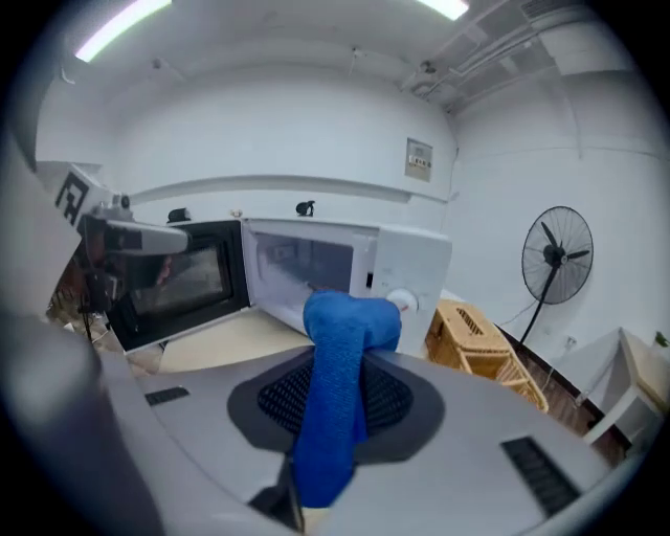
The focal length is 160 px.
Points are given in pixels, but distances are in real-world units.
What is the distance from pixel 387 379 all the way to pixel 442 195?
2.748 meters

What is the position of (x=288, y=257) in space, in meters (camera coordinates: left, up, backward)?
(0.163, 0.039, -0.517)

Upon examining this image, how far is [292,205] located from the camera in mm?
1878

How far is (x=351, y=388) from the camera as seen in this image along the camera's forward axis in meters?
0.074

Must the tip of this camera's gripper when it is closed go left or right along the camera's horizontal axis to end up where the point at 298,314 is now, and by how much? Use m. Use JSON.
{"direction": "left", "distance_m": 0.081}

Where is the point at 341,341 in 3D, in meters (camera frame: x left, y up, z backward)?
(-0.003, -0.041, -0.085)

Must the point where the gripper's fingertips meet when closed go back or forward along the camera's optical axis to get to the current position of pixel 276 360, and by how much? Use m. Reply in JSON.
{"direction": "back", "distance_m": 0.032}

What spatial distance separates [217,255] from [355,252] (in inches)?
12.72

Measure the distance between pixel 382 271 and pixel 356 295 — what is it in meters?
0.077

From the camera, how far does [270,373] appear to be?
0.214 ft

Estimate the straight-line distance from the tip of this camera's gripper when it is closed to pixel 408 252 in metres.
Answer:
0.125

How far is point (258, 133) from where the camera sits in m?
1.404

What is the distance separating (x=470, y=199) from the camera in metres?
1.666

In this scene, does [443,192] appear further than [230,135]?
Yes

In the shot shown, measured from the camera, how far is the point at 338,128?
5.040ft

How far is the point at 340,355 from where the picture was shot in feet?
0.265

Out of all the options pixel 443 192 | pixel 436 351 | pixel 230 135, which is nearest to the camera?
pixel 436 351

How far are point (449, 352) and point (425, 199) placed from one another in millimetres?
2404

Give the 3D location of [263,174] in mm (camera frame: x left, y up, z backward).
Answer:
(869, 1114, -1607)

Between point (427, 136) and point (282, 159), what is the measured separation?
6.669 ft

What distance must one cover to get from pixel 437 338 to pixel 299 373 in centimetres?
33.0

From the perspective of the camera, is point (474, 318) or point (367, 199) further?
point (367, 199)

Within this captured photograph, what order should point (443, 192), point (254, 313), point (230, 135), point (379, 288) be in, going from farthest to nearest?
point (443, 192)
point (230, 135)
point (254, 313)
point (379, 288)

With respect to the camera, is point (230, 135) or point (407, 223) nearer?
point (230, 135)

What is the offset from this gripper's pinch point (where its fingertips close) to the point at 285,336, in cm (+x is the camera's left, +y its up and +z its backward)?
(11.2, -10.4, -23.3)

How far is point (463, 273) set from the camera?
6.044 feet

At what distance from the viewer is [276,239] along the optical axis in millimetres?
448
